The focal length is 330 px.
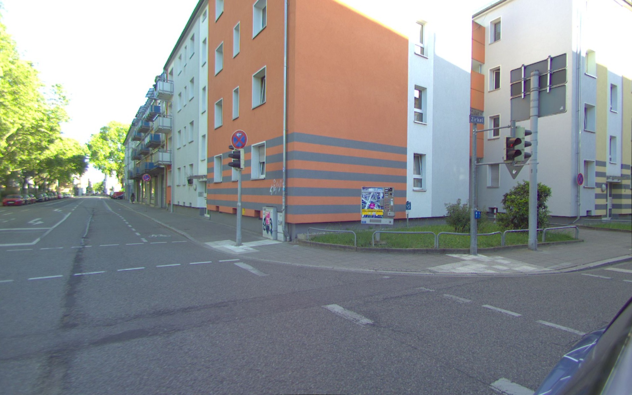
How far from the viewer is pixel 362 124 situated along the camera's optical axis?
11988 mm

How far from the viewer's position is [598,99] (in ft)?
55.2

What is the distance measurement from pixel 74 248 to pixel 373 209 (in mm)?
8345

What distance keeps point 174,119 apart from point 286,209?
1942 centimetres

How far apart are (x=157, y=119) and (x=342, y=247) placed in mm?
22945

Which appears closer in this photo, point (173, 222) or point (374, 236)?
point (374, 236)

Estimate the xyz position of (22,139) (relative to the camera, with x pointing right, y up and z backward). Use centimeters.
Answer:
(-4876, 878, -5500)

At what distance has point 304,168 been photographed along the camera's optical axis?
10624mm

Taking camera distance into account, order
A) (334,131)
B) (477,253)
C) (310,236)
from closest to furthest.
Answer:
(477,253), (310,236), (334,131)

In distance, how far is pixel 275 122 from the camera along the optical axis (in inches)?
454

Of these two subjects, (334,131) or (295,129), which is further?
(334,131)

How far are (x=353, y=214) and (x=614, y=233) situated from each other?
10775 millimetres

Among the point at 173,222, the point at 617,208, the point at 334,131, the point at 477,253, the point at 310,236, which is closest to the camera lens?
the point at 477,253

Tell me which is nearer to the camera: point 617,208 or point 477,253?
point 477,253

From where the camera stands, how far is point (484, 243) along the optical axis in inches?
347

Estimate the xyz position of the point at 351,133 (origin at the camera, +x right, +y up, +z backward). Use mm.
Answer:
(1403, 2057, -11663)

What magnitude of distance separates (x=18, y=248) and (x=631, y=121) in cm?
2862

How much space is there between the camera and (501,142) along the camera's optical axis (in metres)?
18.8

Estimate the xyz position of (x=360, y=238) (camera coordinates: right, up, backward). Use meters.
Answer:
(1.41, -1.24, -9.39)

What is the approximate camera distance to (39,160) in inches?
2349

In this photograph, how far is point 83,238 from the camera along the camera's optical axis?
11095mm

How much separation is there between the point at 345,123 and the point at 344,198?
2.54 meters

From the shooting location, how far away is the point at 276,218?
11.4m
